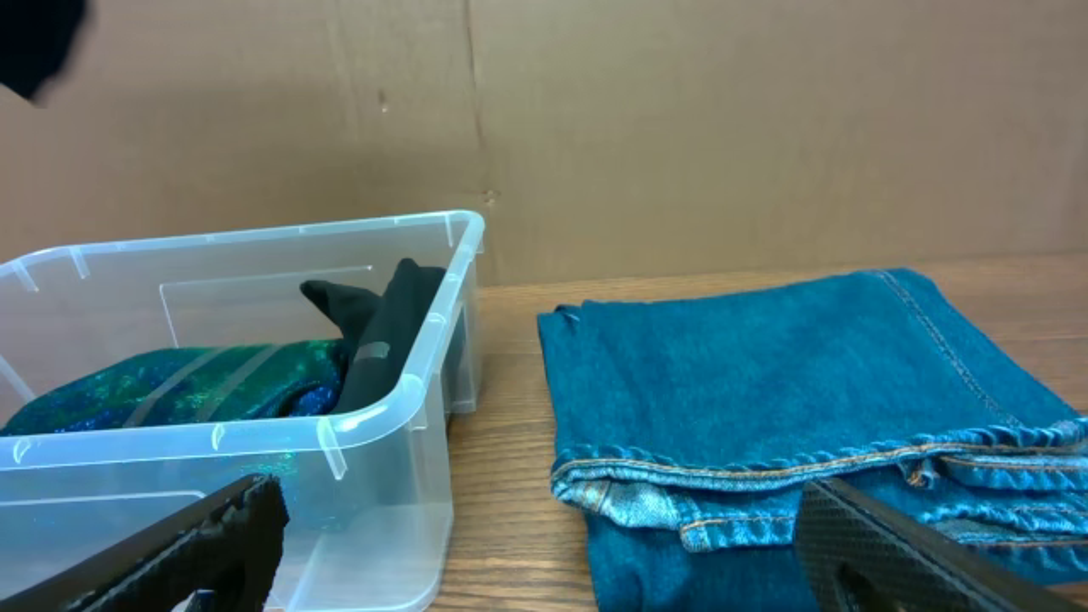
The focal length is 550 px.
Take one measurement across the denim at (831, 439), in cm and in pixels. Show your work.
Physical size ≈ 26.1 cm
Edges: (553, 468), (1075, 414)
Apparent size = √((1075 − 553)² + (468 − 414)²) = 525 px
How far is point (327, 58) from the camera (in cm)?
56.1
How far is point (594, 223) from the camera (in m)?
0.616
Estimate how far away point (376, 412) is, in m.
0.209
